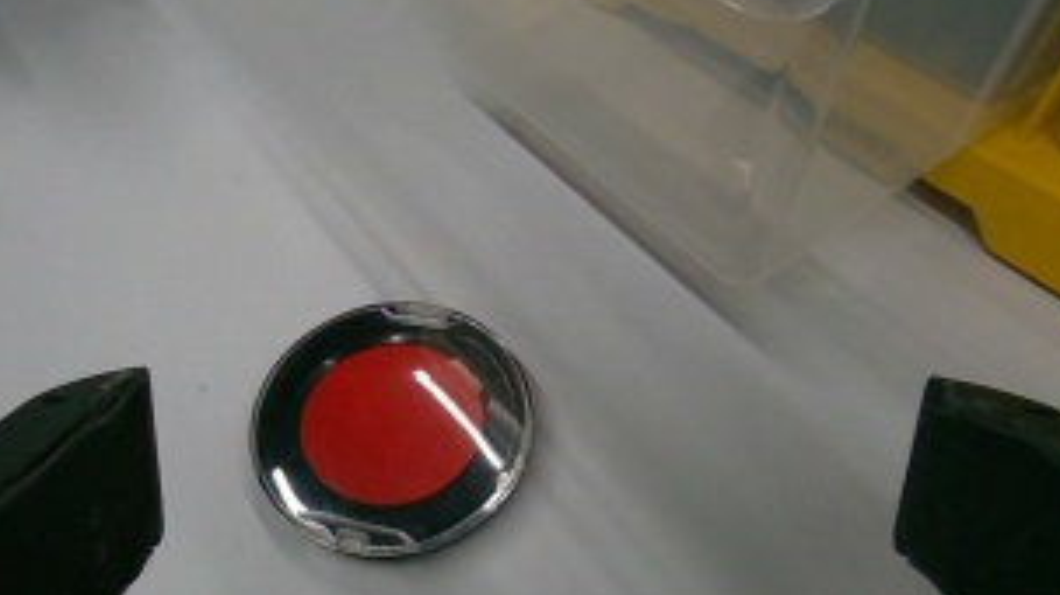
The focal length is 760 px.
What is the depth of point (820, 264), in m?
0.195
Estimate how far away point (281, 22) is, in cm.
27.7
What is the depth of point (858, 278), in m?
0.191
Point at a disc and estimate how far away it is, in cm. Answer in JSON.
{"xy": [390, 428], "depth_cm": 16.7}
